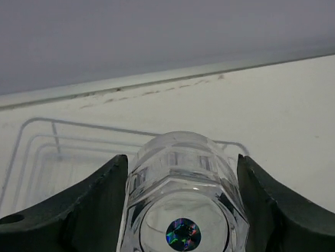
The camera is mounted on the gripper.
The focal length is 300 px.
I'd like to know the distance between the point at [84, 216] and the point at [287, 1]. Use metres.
0.536 metres
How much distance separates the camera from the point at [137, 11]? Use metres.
0.421 metres
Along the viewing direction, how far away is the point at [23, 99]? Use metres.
0.521 metres
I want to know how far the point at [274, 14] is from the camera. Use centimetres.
52.7 centimetres
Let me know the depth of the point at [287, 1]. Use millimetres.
502 millimetres
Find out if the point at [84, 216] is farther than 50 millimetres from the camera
yes
